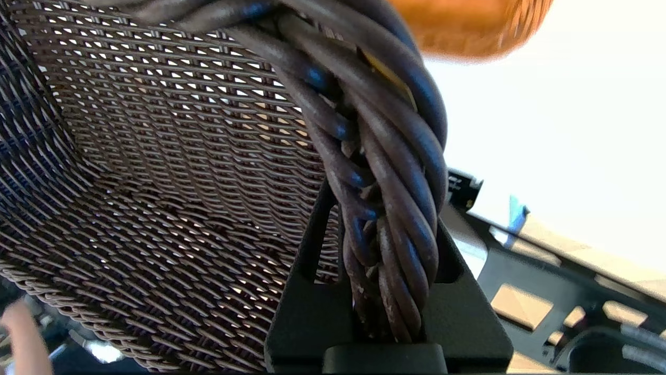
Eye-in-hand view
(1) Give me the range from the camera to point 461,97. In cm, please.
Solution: 33.7
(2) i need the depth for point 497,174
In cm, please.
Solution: 35.5
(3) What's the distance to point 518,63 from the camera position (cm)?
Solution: 30.2
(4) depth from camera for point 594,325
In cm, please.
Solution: 32.9
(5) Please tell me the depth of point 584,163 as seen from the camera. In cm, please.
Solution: 31.5
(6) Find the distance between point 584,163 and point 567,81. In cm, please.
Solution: 7.9
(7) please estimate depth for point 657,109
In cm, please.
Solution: 27.3
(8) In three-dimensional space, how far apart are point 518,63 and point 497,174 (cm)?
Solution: 11.1
